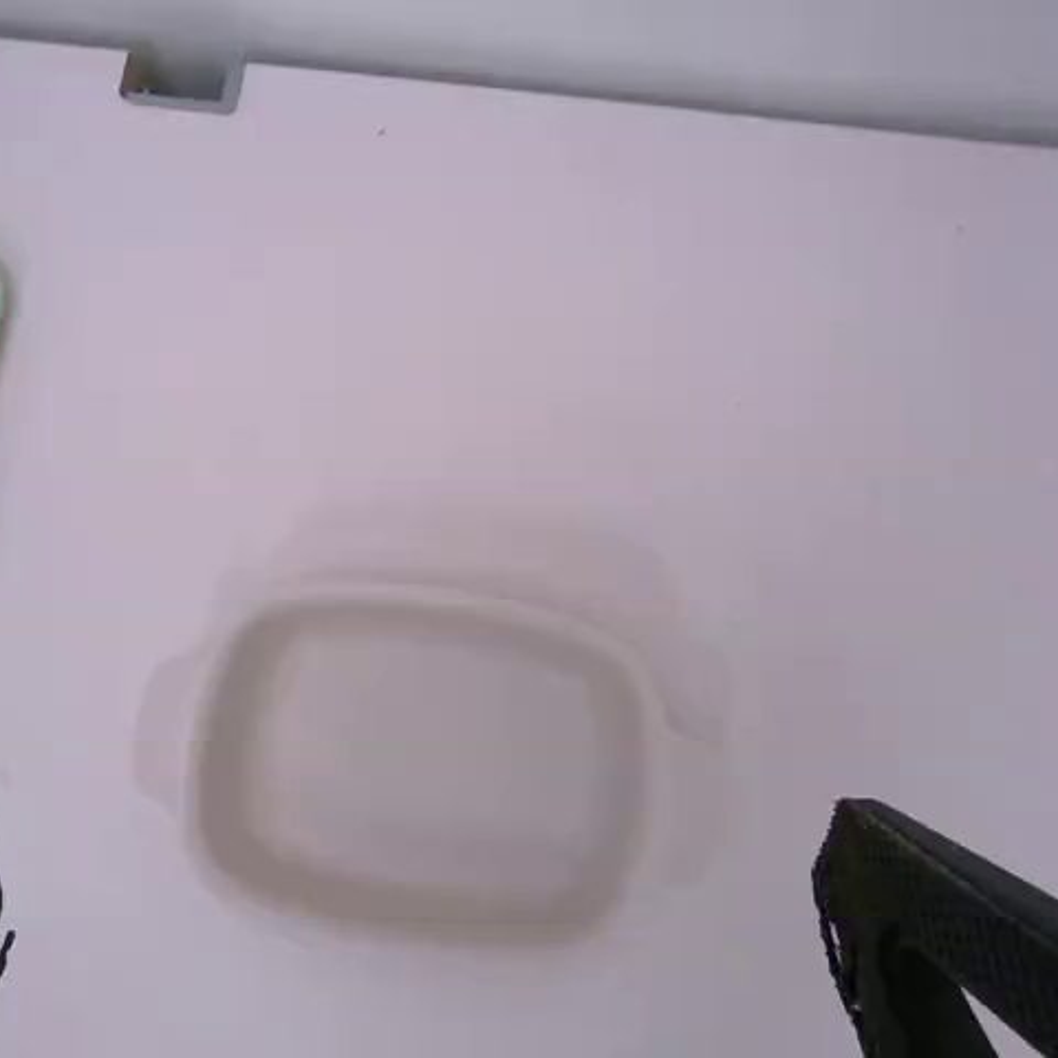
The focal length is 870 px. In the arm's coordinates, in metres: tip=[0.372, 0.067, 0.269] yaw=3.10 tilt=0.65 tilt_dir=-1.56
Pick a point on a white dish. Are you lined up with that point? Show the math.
White dish: at (437, 761)
Going straight down, the gripper lands at: (447, 744)
Error right in the picture: about -0.005 m
Error up in the picture: about -0.007 m
Picture right, in the arm's axes = (cos(yaw), sin(yaw)) = (cos(3.10), sin(3.10)) = (-0.999, 0.042)
Picture up, in the arm's axes = (-sin(yaw), cos(yaw)) = (-0.042, -0.999)
Move = error right * picture right + error up * picture up = -0.005 * (-0.999, 0.042) + (-0.007) * (-0.042, -0.999) = (0.005, 0.007) m
New position = tip + move = (0.372, 0.067) + (0.005, 0.007) = (0.377, 0.074) m
Distance to move = sqrt(0.005^2 + 0.007^2) = 0.009 m
Lined up (within 0.02 m)? 0.009 < 0.02, so yes
